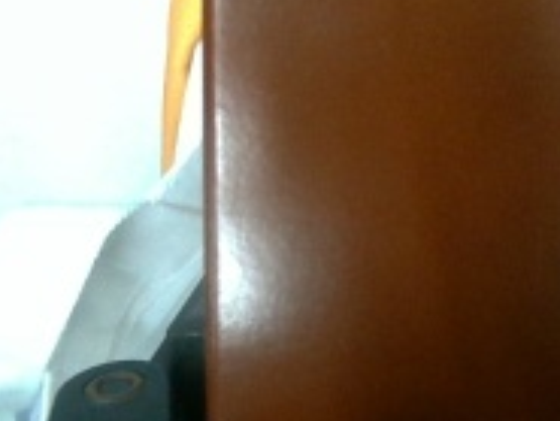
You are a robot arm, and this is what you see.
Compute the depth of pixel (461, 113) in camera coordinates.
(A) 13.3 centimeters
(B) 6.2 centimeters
(B) 6.2 centimeters

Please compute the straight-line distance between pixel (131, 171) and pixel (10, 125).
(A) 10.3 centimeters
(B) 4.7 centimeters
(B) 4.7 centimeters

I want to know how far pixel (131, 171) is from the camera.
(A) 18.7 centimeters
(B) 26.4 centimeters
(B) 26.4 centimeters

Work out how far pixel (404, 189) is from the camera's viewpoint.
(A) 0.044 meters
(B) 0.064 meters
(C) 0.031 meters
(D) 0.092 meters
(B) 0.064 meters

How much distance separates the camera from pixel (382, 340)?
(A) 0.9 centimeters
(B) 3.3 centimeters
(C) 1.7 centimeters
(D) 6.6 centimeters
(D) 6.6 centimeters

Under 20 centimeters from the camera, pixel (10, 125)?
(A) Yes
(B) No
(B) No

